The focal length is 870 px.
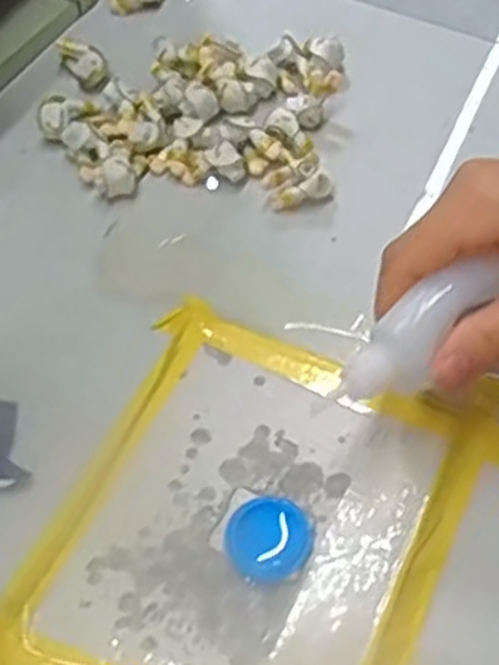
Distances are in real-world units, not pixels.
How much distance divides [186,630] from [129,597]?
0.074ft

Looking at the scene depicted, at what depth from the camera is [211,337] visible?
1.181 feet

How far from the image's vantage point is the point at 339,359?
35.5 cm

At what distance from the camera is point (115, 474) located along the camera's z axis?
0.332m

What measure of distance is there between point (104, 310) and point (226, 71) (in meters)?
0.137

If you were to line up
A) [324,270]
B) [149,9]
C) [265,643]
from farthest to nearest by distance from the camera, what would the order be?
[149,9]
[324,270]
[265,643]

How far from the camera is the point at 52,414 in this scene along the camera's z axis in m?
0.347

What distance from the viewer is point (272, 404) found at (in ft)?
1.125

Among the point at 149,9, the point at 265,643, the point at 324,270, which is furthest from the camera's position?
the point at 149,9

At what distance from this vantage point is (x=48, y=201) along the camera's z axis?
16.07 inches

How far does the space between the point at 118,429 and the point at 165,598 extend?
6.9cm

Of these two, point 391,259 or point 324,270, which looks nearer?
point 391,259

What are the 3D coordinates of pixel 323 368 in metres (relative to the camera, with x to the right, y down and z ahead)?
(0.030, 0.014, 0.352)

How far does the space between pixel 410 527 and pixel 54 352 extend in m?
0.158

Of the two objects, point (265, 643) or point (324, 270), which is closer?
point (265, 643)

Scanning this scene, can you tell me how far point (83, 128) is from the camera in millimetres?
409

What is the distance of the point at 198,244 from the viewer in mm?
393

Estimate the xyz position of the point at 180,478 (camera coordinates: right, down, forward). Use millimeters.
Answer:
(-24, 53, 328)

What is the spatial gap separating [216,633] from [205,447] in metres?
0.068

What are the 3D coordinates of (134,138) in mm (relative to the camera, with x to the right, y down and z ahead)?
(-52, -90, 411)

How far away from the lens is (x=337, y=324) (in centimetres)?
36.7

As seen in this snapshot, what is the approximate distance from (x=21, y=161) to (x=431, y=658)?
11.25 inches
